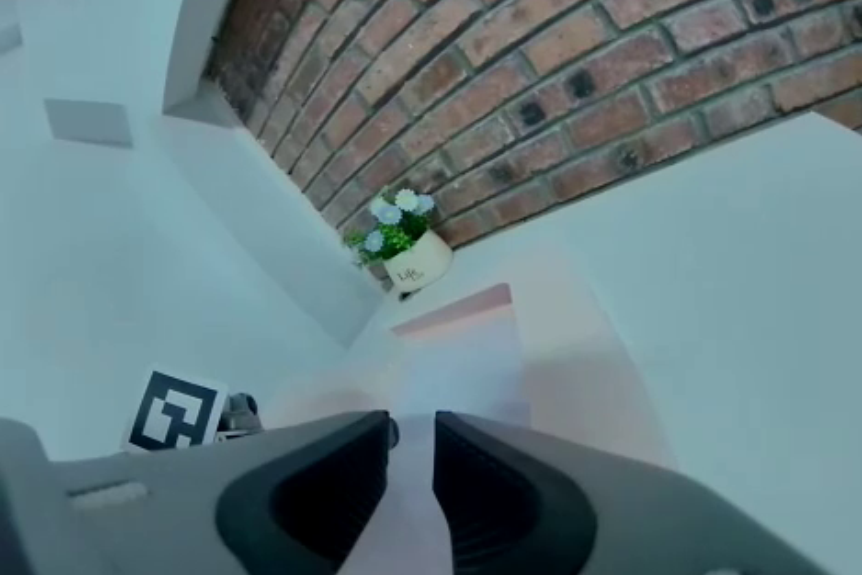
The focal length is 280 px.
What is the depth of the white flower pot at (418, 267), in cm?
51.2
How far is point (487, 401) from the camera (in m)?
0.230
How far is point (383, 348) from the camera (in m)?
0.430
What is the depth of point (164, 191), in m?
0.535
